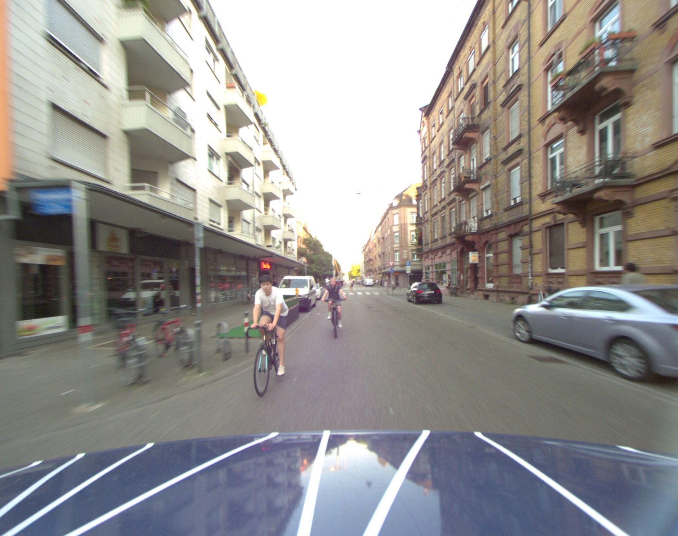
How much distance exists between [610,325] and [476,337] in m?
4.21

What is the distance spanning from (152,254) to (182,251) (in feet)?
7.40

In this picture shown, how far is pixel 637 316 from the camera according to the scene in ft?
15.3

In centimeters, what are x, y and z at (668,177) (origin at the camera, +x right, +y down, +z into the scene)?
(909, -247, 870)

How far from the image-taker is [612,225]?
11.4 m

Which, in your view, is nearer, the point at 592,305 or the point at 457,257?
the point at 592,305

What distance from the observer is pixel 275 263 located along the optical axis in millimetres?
30259

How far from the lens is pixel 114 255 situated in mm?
9005

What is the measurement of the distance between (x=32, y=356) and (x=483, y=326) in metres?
13.0

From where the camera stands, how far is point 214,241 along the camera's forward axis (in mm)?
13063

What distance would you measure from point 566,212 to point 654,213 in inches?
101

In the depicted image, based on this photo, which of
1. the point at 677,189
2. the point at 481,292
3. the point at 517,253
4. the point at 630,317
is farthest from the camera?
the point at 481,292

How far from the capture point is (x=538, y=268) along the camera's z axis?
14.4 meters

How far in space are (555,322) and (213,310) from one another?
14.9 meters

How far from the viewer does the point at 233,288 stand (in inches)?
733

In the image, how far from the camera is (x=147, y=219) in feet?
27.5

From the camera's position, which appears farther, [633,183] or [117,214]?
[633,183]

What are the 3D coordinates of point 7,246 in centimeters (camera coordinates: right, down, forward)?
(-715, -46, 606)

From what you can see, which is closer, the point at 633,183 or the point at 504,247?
the point at 633,183

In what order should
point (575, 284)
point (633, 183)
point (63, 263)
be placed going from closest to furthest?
point (63, 263)
point (633, 183)
point (575, 284)

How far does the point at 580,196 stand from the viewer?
10.6 m

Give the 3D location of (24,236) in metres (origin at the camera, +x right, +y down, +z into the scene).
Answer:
(-7.18, -0.71, 6.44)

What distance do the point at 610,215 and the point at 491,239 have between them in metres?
7.94
